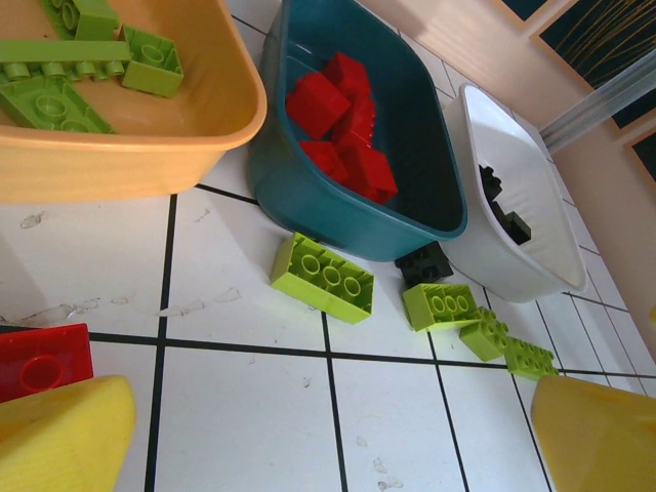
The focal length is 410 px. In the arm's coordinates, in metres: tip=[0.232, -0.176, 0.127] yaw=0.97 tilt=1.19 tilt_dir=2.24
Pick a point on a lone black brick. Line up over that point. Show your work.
Lone black brick: pixel (425, 263)
Spot straight below the gripper: (163, 459)
Error right in the image ≈ 0.157 m
Error up in the image ≈ 0.146 m
Image right, in the arm's axes = (cos(yaw), sin(yaw)) = (cos(0.97), sin(0.97)) = (0.565, 0.825)
Image up, in the arm's axes = (-sin(yaw), cos(yaw)) = (-0.825, 0.565)
Move = error right × image right + error up × image up = 0.157 × (0.565, 0.825) + 0.146 × (-0.825, 0.565) = (-0.032, 0.212) m
Target = tip + move = (0.232, -0.176) + (-0.032, 0.212) = (0.200, 0.036) m
Distance to move = √((-0.032)² + 0.212²) = 0.214 m
Lined up before moving (within 0.02 m)? 0.214 ≥ 0.02, so no
